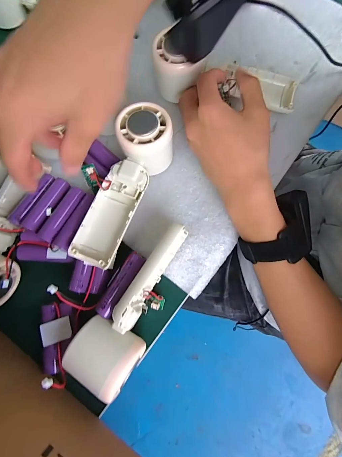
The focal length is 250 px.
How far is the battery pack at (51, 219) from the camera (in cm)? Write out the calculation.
Edge pixels: (69, 184), (40, 241)
Physical span ≈ 6.8 cm
Span in pixels = √((69 - 40)² + (241 - 184)²) = 64 px
Depth = focal length · physical span / span in pixels = 250 · 6.8 / 64 = 26.6 cm
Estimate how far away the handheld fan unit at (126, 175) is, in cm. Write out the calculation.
Edge pixels: (156, 105), (96, 267)
Physical span ≈ 17.8 cm
Span in pixels = √((156 - 96)² + (267 - 105)²) = 173 px
Depth = focal length · physical span / span in pixels = 250 · 17.8 / 173 = 25.7 cm
